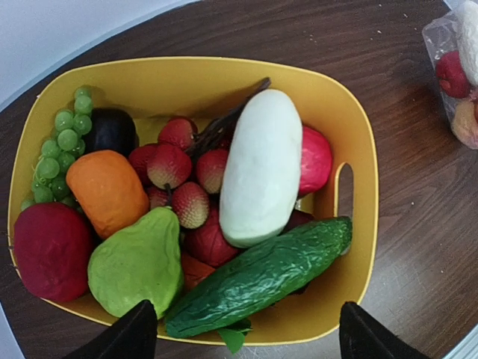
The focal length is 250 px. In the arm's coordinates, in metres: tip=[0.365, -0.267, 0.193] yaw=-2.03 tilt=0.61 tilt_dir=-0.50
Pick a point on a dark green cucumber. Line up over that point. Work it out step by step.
Dark green cucumber: at (282, 263)
Where the gripper would land: (245, 287)
Offset right in the image ≈ 0.025 m
Offset up in the image ≈ 0.015 m
Image right, in the arm's axes = (cos(yaw), sin(yaw)) = (cos(-2.03), sin(-2.03)) = (-0.443, -0.896)
Image up, in the arm's axes = (-sin(yaw), cos(yaw)) = (0.896, -0.443)
Move = offset right × image right + offset up × image up = 0.025 × (-0.443, -0.896) + 0.015 × (0.896, -0.443) = (0.002, -0.029) m
New position = tip + move = (0.365, -0.267) + (0.002, -0.029) = (0.367, -0.296) m
Distance to move = √(0.002² + (-0.029)²) = 0.029 m
Lined up already (within 0.02 m)? 0.029 ≥ 0.02, so no
